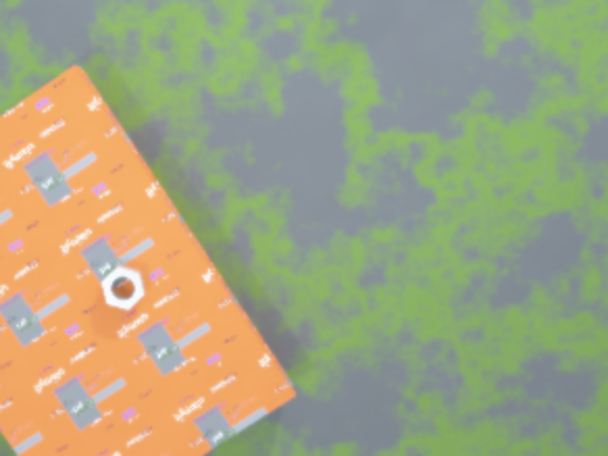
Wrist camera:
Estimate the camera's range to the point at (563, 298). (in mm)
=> 442 millimetres
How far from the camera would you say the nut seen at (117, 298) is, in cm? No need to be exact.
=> 37 centimetres
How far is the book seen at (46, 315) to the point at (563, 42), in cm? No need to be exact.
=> 32 centimetres
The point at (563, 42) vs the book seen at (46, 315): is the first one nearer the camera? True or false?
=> false
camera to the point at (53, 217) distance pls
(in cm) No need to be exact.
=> 37 centimetres
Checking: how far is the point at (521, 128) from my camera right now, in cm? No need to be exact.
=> 43 centimetres
